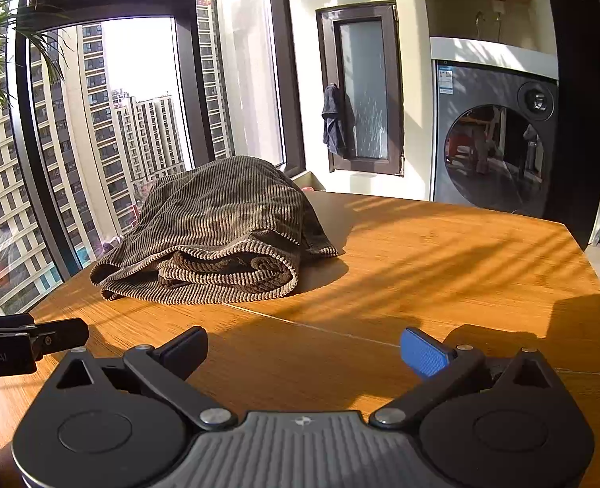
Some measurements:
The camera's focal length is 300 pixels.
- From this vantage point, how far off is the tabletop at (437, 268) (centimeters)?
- 23.2 centimeters
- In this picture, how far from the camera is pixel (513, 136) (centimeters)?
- 103.4 centimeters
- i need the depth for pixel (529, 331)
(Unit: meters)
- 0.154 meters
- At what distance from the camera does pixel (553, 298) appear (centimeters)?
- 17.6 centimeters
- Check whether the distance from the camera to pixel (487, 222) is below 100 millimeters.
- no
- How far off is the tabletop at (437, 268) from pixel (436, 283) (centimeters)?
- 2.3 centimeters
